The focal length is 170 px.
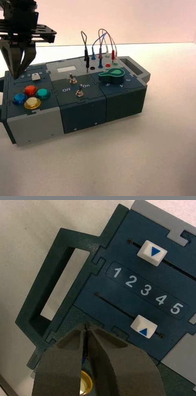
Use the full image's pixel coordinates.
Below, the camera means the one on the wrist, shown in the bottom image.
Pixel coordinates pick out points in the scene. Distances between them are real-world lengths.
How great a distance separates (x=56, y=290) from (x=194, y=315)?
18.3 cm

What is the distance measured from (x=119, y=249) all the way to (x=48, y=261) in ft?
0.225

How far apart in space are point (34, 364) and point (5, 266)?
0.556 ft

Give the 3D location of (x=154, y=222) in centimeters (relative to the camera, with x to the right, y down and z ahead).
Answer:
(4.5, -6.1, 14.9)

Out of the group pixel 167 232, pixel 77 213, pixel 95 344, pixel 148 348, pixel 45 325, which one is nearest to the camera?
pixel 95 344

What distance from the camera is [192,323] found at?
0.161 metres

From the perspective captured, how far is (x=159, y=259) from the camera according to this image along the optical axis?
14.0 cm

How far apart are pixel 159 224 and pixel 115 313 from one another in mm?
83

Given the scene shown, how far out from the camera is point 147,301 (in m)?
0.162

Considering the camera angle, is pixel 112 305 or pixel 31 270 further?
pixel 31 270

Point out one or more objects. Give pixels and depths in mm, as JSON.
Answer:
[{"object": "dark blue slider panel", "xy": [185, 261], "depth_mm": 152}, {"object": "bottom slider", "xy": [143, 326], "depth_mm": 155}, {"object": "top slider", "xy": [153, 252], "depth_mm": 140}]

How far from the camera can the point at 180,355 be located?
0.553 ft

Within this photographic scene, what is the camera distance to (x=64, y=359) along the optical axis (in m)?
0.074

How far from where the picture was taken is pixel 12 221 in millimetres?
252

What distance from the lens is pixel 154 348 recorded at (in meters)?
0.170

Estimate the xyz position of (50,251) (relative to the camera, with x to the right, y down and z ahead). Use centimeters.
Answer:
(-4.6, -4.5, 16.5)

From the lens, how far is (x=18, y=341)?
294 millimetres

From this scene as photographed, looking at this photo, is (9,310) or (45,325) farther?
(9,310)
